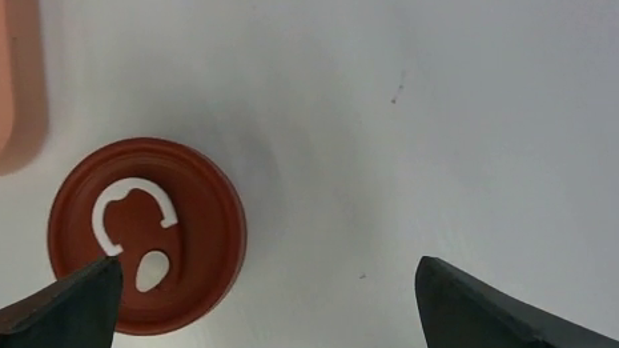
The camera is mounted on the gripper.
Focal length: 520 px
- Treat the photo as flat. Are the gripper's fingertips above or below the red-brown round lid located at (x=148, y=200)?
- Below.
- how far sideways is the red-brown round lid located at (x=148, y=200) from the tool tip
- 0.069 m to the left.
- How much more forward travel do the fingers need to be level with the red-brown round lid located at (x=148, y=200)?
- 0.111 m.
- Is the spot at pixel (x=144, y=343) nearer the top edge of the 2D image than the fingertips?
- No.
